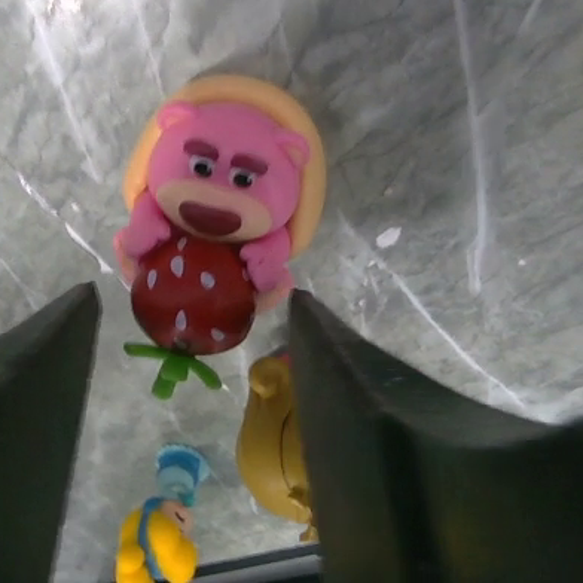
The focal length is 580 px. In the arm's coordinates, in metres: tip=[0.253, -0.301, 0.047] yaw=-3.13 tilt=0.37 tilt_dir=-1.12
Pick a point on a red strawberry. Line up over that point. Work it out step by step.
Red strawberry: pixel (192, 289)
Spot straight below the gripper: (192, 299)
Gap right in the image ≈ 0.003 m
Gap up in the image ≈ 0.014 m
Image right, in the arm's axes = (cos(yaw), sin(yaw)) = (cos(-3.13), sin(-3.13)) = (-1.000, -0.012)
Image up, in the arm's axes = (-sin(yaw), cos(yaw)) = (0.012, -1.000)
Move = gap right * image right + gap up * image up = 0.003 * (-1.000, -0.012) + 0.014 * (0.012, -1.000) = (-0.003, -0.014) m
New position = tip + move = (0.253, -0.301) + (-0.003, -0.014) = (0.250, -0.315) m
Distance to move = sqrt((-0.003)^2 + (-0.014)^2) = 0.014 m
Lined up to begin with (within 0.02 m)? 0.014 < 0.02, so yes
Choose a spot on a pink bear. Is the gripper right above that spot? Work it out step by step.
Pink bear: pixel (225, 167)
Spot straight below the gripper: (192, 299)
Gap right in the image ≈ 0.008 m
Gap up in the image ≈ 0.038 m
Image right, in the arm's axes = (cos(yaw), sin(yaw)) = (cos(-3.13), sin(-3.13)) = (-1.000, -0.012)
Image up, in the arm's axes = (-sin(yaw), cos(yaw)) = (0.012, -1.000)
Move = gap right * image right + gap up * image up = 0.008 * (-1.000, -0.012) + 0.038 * (0.012, -1.000) = (-0.008, -0.038) m
New position = tip + move = (0.253, -0.301) + (-0.008, -0.038) = (0.245, -0.339) m
Distance to move = sqrt((-0.008)^2 + (-0.038)^2) = 0.039 m
Lined up (within 0.02 m)? 0.039 >= 0.02, so no
